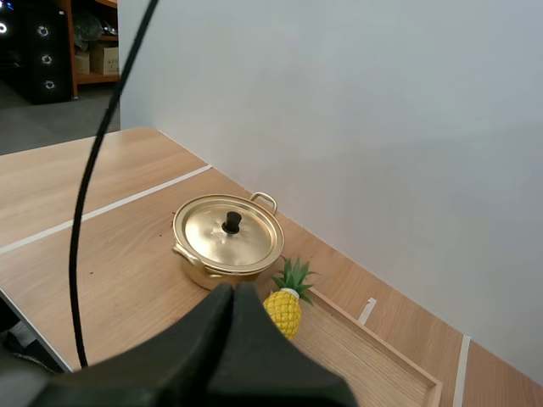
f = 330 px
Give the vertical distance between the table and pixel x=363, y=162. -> 0.187 m
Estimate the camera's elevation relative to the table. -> 0.405 m
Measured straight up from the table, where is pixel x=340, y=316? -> 0.016 m
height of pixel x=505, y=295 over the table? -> 0.108 m
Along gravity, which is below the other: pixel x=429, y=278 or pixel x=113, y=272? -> pixel x=113, y=272
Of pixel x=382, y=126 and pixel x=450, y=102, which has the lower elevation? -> pixel x=382, y=126
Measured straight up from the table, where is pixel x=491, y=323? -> 0.050 m
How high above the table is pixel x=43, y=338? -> 0.000 m
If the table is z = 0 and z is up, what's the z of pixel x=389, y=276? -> 0.015 m
